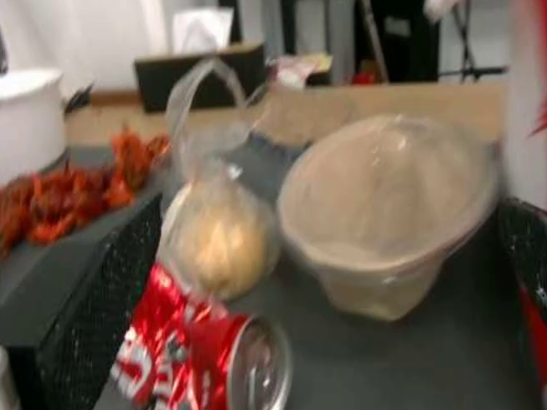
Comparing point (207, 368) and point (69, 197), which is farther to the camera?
point (69, 197)

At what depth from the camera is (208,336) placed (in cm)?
24.0

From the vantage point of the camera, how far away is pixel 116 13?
32.34 inches

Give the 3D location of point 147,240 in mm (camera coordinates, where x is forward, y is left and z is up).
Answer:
(114, 34, -7)

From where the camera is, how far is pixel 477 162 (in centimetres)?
29.8

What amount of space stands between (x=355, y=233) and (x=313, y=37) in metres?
1.670

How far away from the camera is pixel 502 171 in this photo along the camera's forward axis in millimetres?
285

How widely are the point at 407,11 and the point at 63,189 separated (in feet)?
8.065

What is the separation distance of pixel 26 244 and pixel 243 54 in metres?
0.413

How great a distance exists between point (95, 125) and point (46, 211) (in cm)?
35.1

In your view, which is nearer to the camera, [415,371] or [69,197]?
[415,371]

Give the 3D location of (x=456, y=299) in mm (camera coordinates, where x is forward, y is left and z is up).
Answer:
(302, -137, -54)

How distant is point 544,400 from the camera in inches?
8.84

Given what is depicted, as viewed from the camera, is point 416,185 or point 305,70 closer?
point 416,185

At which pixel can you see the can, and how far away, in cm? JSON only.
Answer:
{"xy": [200, 366], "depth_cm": 23.6}

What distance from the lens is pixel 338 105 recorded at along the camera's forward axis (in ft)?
2.259

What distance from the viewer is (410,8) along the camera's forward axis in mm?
2494

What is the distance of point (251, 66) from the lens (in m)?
0.727
